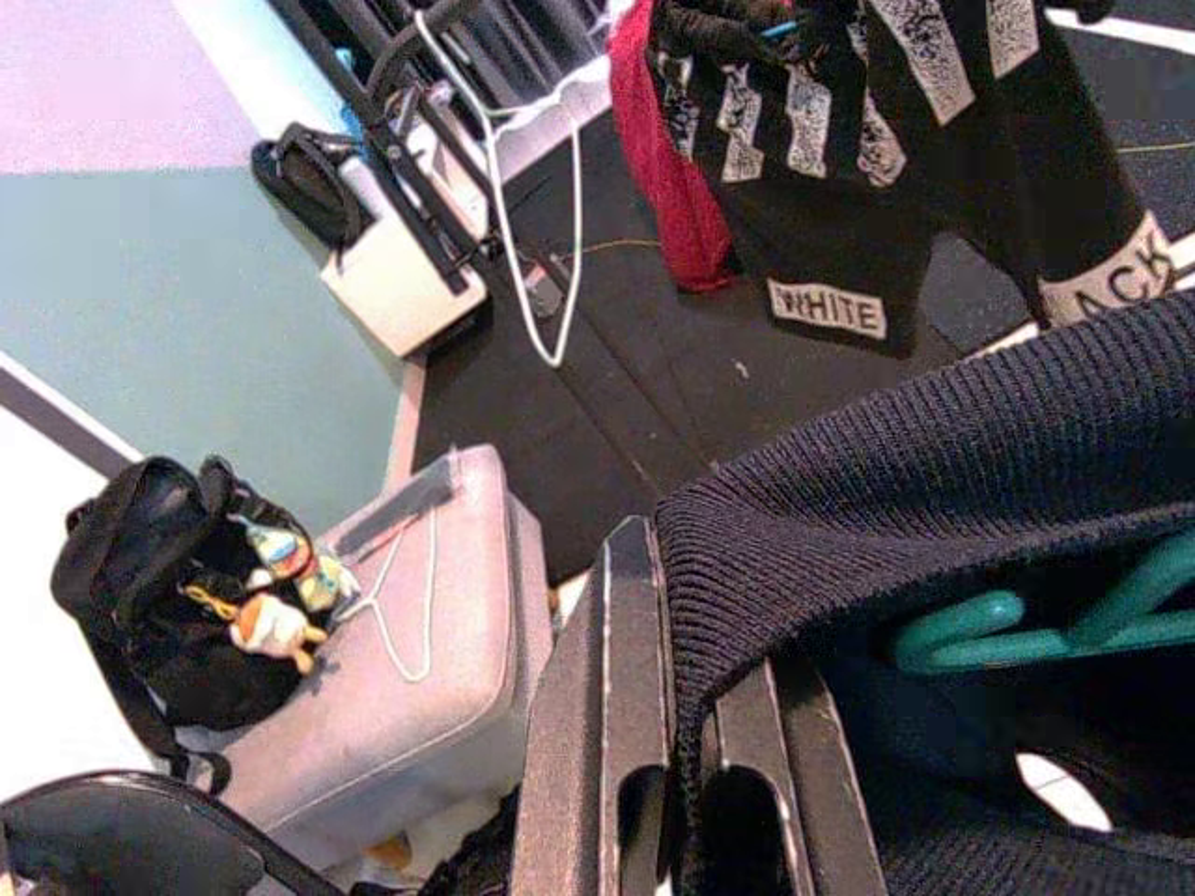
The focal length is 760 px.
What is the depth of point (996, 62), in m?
0.531
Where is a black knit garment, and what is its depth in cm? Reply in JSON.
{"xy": [1022, 456], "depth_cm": 7.5}
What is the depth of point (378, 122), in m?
0.606
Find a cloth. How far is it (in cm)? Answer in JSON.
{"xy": [899, 122], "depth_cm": 60.2}
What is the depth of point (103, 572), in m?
0.947
